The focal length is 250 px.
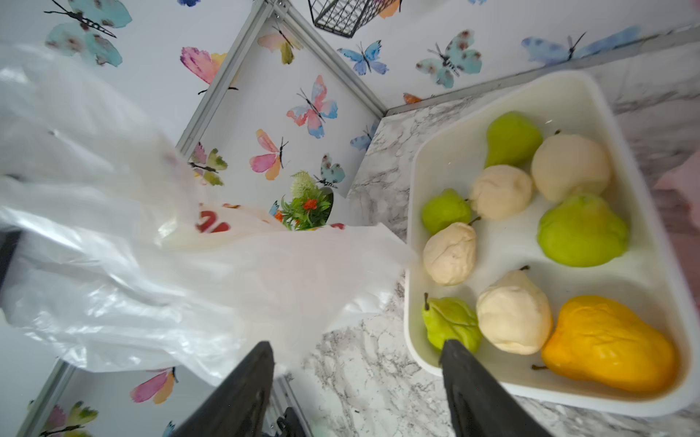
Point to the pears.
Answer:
(581, 231)

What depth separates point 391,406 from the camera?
0.376m

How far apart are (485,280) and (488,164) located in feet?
0.525

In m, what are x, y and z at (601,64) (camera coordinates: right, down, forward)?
(0.358, -0.205, 0.350)

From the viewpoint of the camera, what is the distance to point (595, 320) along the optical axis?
213 millimetres

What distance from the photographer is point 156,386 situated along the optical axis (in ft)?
1.852

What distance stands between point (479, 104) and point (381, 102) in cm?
33.0

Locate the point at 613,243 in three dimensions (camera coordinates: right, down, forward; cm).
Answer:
(25.4, 2.4, 23.7)

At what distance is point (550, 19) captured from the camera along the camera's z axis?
369 millimetres

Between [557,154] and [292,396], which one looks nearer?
[557,154]

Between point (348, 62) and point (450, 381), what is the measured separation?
72.0 cm

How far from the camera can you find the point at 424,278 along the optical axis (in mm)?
366

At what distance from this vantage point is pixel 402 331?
0.412 meters

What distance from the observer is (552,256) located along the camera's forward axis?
0.271m

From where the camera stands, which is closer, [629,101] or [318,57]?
[629,101]

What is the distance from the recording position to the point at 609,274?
0.850ft

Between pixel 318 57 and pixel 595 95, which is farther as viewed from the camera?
pixel 318 57

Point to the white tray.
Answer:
[409, 265]

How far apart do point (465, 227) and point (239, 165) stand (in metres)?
0.527
